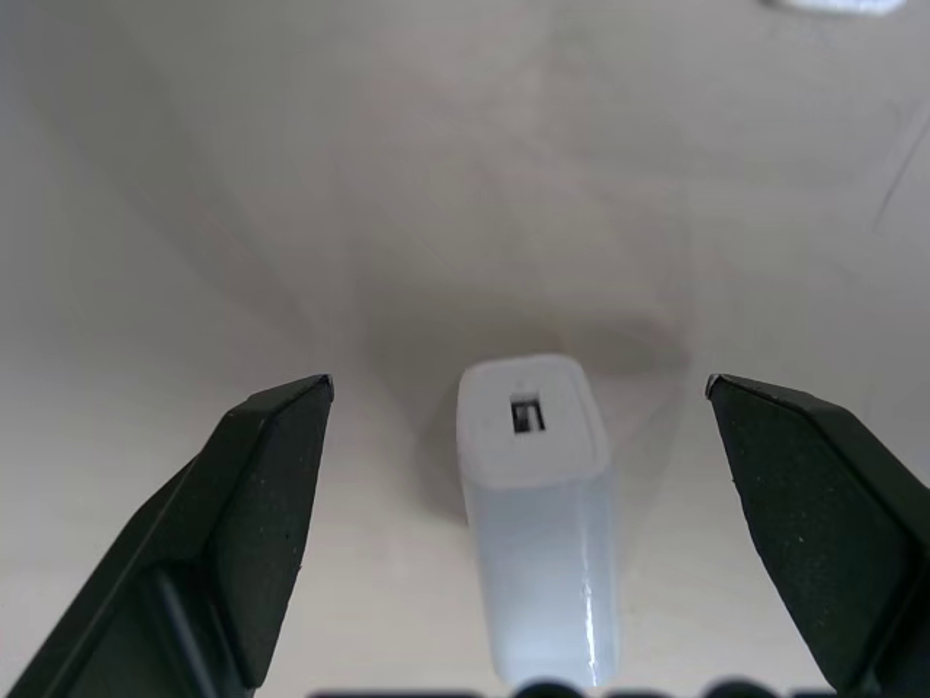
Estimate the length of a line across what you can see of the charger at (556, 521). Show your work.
Real size ≈ 2.3 cm
Endpoints: (470, 533), (610, 515)
Apparent size = √((610 − 470)² + (533 − 515)²) = 141 px
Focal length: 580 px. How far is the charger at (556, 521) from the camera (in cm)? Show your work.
Depth = focal length × real size ÷ apparent size = 580 × 2.3 ÷ 141 = 9.5 cm
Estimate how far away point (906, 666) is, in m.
0.061
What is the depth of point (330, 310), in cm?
10.3
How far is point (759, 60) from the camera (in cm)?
8.5
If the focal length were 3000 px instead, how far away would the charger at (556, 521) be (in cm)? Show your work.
Depth = focal length × real size ÷ apparent size = 3000 × 2.3 ÷ 141 = 48.9 cm
